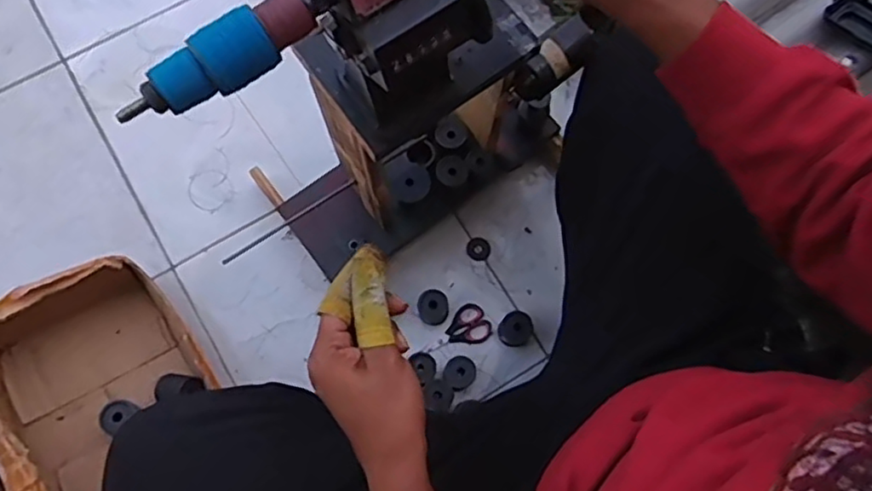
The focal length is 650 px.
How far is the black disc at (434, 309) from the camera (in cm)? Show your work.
Edge pixels: (432, 289), (432, 326)
Actual size ≈ 5.3 cm
Apparent size = 326 − 289 = 37 px
Depth = focal length × actual size ÷ apparent size = 650 × 5.3 ÷ 37 = 93.1 cm
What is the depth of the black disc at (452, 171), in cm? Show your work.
Edge pixels: (435, 171), (469, 171)
Actual size ≈ 4.6 cm
Apparent size = 469 − 435 = 34 px
Depth = focal length × actual size ÷ apparent size = 650 × 4.6 ÷ 34 = 87.9 cm
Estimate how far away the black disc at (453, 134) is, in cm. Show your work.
Edge pixels: (462, 122), (439, 145)
Actual size ≈ 4.5 cm
Apparent size = √((462 − 439)² + (145 − 122)²) = 33 px
Depth = focal length × actual size ÷ apparent size = 650 × 4.5 ÷ 33 = 88.6 cm
